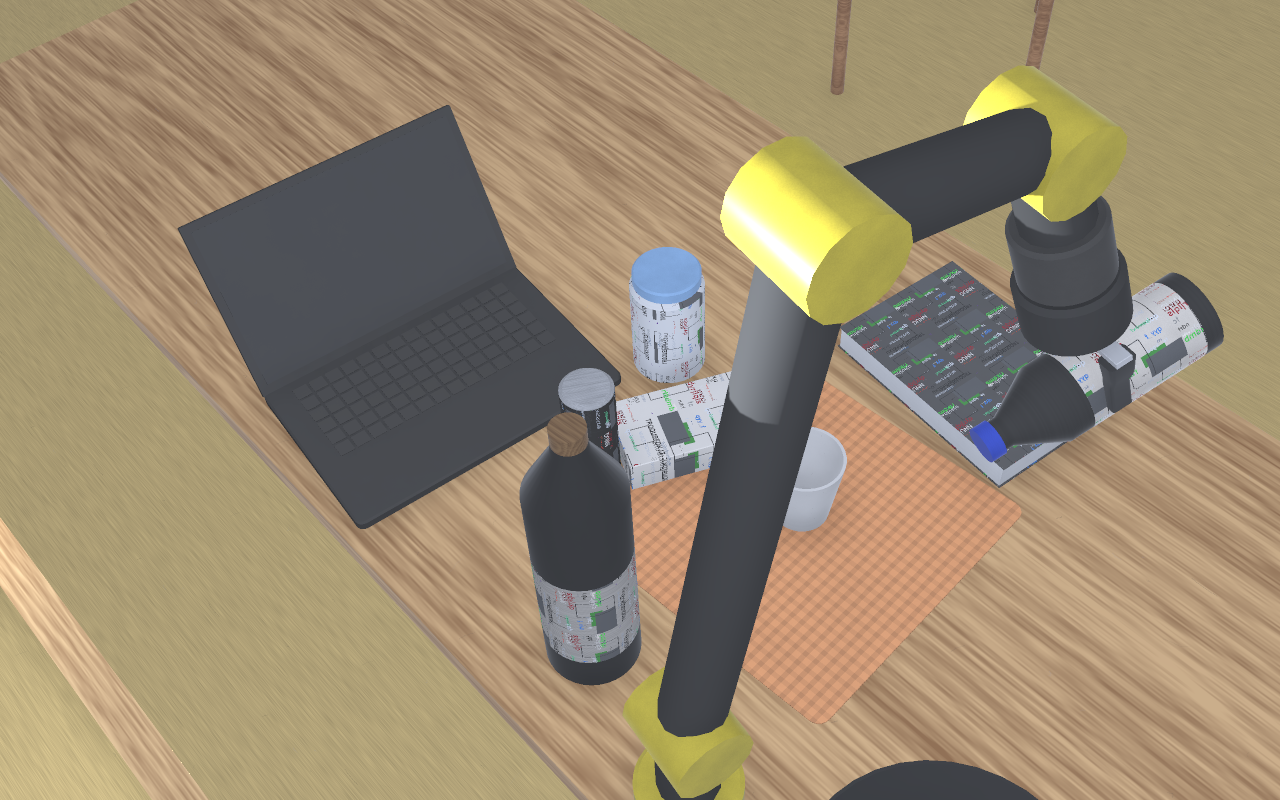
what depth is the bottle at (1077, 381) at
Roughly is fine.

Roughly 1.0m from the viewpoint.

If you measured from the camera, how much farther would the laptop at (388, 316) be than pixel (1090, 296)? Roughly is fine.

It's 0.6m deeper.

Relative to the camera, is pixel (879, 790) nearer than pixel (245, 431)?

yep

The book at (948, 360) and the jar at (667, 314): distance? Roughly is fine.

approx 0.3m

